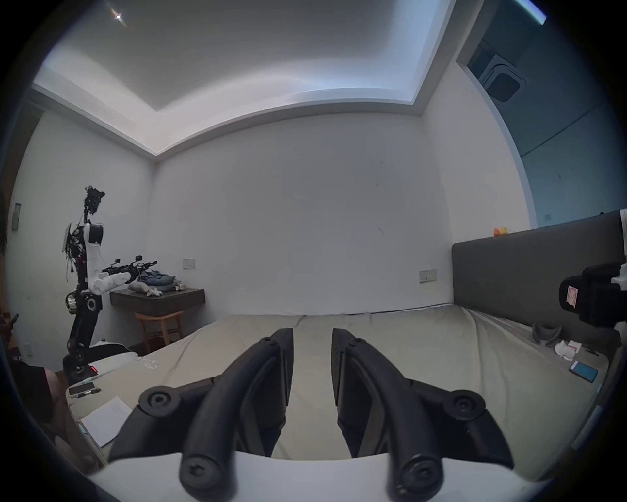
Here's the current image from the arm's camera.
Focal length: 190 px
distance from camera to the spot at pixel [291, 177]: 5.0 feet
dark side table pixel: [160, 304]
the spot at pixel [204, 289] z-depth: 5.1 feet
